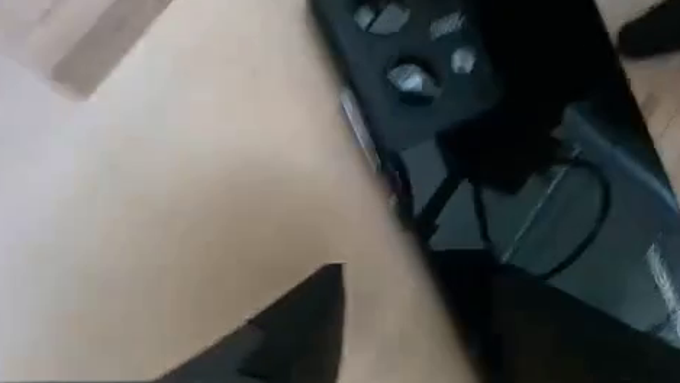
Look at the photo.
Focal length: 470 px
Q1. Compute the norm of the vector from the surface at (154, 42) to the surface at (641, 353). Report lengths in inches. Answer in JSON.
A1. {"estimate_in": 4.8}

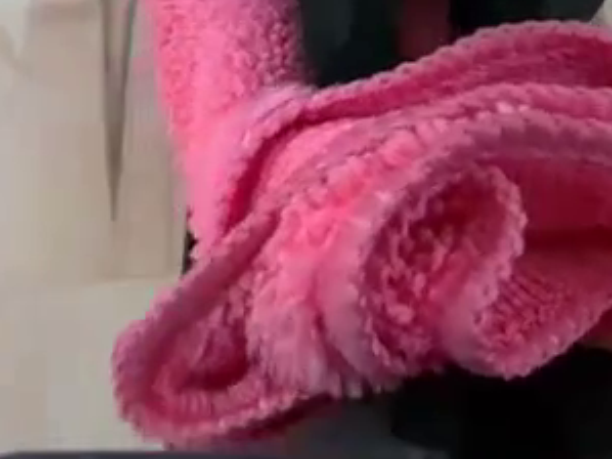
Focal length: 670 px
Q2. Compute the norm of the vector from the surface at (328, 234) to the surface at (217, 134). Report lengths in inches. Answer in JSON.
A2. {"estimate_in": 1.0}

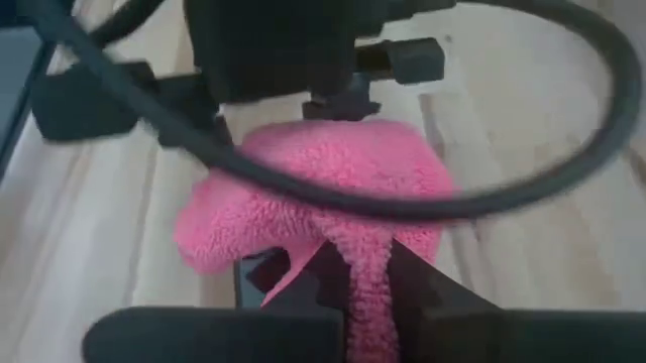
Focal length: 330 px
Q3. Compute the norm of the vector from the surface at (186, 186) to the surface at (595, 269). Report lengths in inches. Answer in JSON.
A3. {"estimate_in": 11.4}

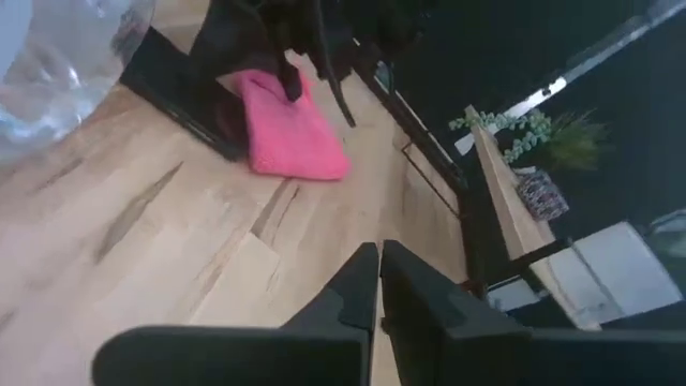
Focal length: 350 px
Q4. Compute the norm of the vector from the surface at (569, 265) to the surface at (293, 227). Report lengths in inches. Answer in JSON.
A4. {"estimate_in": 9.0}

